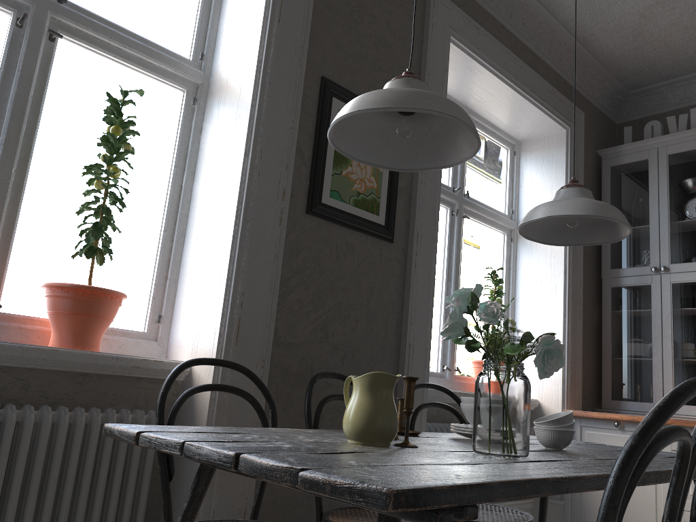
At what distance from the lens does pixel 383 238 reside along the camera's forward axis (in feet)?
9.05

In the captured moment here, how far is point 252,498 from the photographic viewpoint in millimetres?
2116

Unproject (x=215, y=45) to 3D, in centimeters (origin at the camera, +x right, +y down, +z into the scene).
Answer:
(-70, -95, 265)

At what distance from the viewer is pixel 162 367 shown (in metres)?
2.13

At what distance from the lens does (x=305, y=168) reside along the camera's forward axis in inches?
97.6

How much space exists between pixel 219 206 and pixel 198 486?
1218 mm

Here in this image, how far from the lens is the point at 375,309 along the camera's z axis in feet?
8.84

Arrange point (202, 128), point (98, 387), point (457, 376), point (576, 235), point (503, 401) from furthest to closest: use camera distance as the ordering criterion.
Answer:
point (457, 376), point (202, 128), point (576, 235), point (98, 387), point (503, 401)

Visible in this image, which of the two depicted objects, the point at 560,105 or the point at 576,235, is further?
the point at 560,105

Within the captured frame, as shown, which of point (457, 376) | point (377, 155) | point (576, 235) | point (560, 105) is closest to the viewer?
point (377, 155)

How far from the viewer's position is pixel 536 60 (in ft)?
13.1

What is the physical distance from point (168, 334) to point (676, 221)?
3.30m

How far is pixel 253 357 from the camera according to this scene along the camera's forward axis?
218 centimetres

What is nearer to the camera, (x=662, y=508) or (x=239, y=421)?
(x=239, y=421)

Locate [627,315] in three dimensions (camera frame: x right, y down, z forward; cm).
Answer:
(172, 37, 410)

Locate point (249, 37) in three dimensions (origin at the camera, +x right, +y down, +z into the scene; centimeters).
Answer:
(-51, -90, 244)

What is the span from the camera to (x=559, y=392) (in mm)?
3845

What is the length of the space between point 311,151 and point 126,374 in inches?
44.3

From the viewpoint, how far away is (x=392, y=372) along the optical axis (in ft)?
8.97

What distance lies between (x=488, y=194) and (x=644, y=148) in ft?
21.0

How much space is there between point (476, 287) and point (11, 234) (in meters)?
1.58

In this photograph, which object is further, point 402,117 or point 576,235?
point 576,235

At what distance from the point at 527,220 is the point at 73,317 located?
153cm
